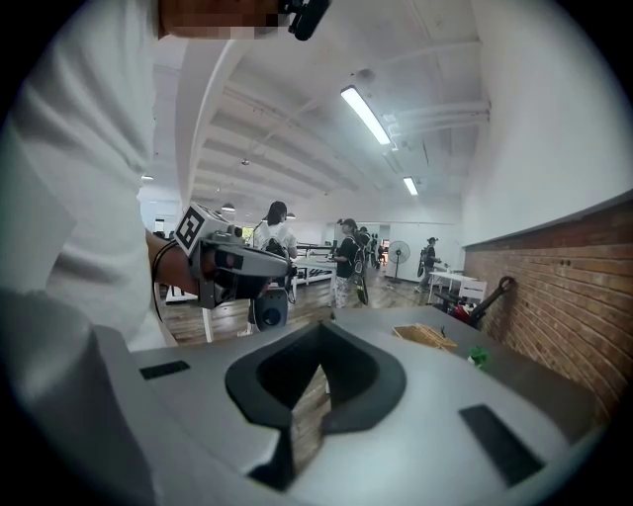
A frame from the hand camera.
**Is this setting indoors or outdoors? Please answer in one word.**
Indoors

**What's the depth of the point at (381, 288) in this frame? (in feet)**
About 13.4ft.

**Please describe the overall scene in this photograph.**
The photograph shows a large indoor room with white walls, a white ceiling with strip lights, and a brick section along the right wall. Several people stand in the background near tables and a standing fan, while a person in a white top is close to the camera on the left with a device at the wrist. In the foreground, part of a grey and black gripper is visible near a grey table holding a tan, basket-like item and a small green object.

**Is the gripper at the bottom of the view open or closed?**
It appears open.

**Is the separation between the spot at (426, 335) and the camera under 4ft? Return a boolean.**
True

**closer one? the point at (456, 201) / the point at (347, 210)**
The point at (456, 201).

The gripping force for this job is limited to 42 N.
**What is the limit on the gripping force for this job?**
42 N

